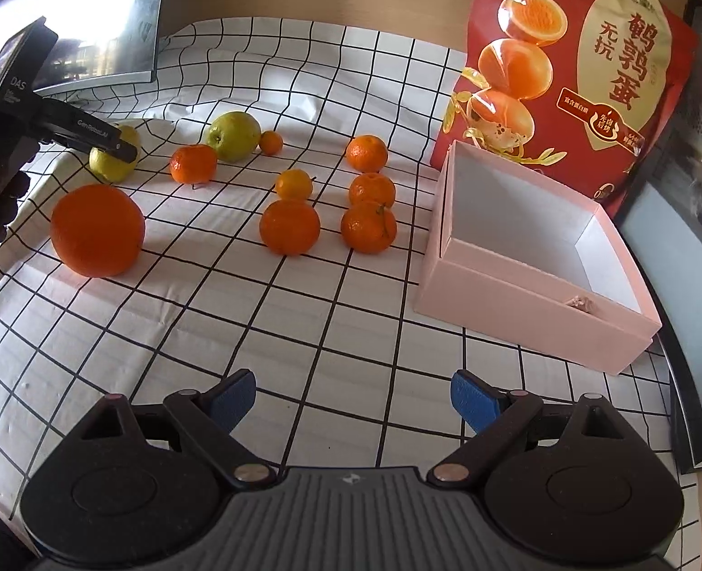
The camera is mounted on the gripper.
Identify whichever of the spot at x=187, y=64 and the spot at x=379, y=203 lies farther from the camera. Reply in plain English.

The spot at x=187, y=64 is farther.

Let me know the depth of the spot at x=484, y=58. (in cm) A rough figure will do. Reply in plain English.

Around 29 cm.

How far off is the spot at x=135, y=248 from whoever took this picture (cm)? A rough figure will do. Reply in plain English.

Approximately 21 cm.

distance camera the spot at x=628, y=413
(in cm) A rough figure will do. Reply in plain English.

About 20 cm.

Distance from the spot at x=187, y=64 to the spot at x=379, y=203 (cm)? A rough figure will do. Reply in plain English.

Roughly 37 cm in a straight line.

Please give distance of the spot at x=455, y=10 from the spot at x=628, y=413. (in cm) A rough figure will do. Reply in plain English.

They're about 49 cm apart.

